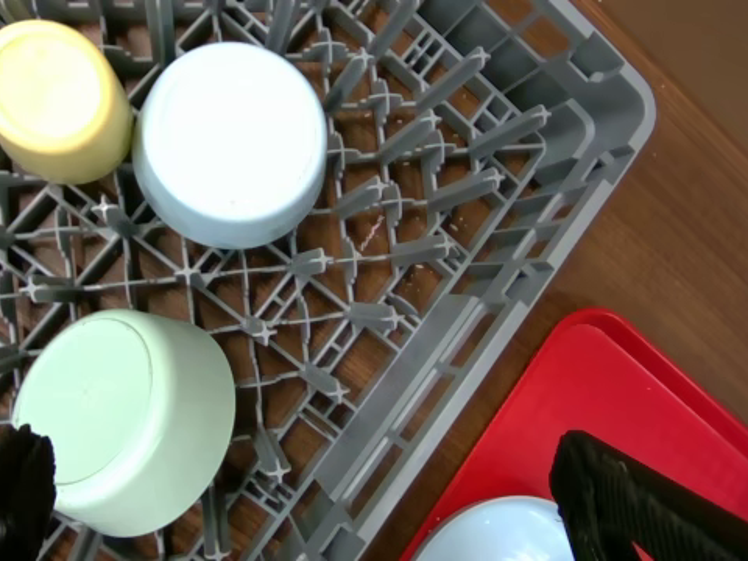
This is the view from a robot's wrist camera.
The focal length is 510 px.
Want the yellow cup closer to the image centre? Push it from which side, left or right? left
To slide the grey rack at column 491, row 108 away from the centre of the photo, which side of it should you push on, right or left? left
Hit the yellow cup from its left side, as seen in the image: would it move toward the picture's middle? yes
In a selfie-style mirrored version of this photo, is the grey rack at column 491, row 108 on the right side? no
